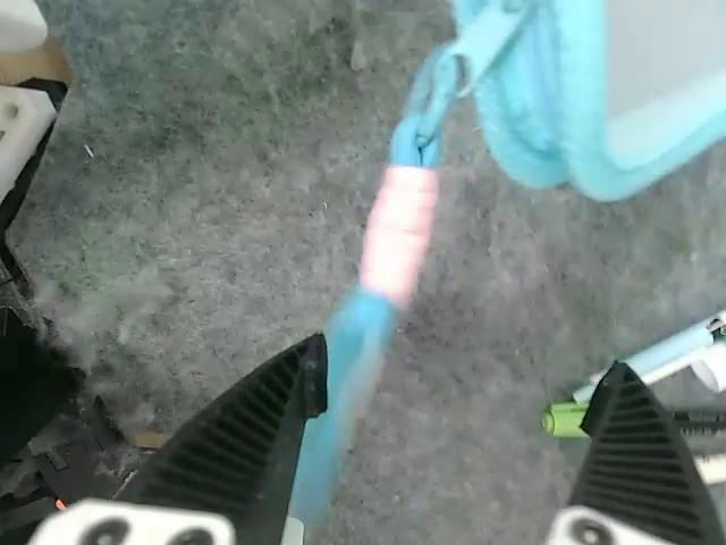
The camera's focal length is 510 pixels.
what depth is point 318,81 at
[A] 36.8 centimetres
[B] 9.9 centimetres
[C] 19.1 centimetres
[C] 19.1 centimetres
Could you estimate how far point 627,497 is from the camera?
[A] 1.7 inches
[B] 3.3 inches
[B] 3.3 inches
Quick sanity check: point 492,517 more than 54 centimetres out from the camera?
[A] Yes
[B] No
[B] No
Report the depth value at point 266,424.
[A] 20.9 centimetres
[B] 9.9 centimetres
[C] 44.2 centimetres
[B] 9.9 centimetres
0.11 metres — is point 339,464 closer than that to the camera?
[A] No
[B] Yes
[A] No
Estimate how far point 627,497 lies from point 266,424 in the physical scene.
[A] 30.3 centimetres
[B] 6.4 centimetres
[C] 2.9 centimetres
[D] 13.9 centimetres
[B] 6.4 centimetres
